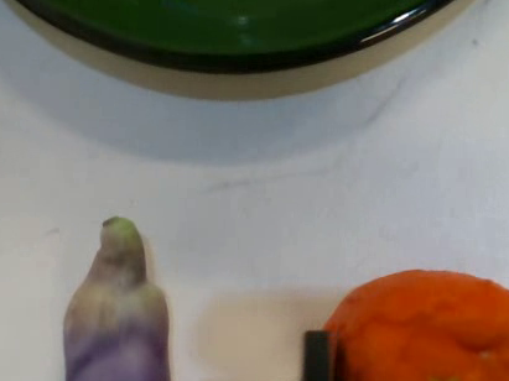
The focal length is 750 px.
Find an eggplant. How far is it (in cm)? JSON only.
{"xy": [114, 368], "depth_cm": 21.8}
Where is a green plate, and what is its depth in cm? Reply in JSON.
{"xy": [235, 3], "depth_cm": 25.1}
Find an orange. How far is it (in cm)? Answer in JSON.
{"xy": [441, 376], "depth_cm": 16.1}
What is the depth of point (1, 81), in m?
0.264
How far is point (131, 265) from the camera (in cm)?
22.0
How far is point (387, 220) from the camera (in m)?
0.247
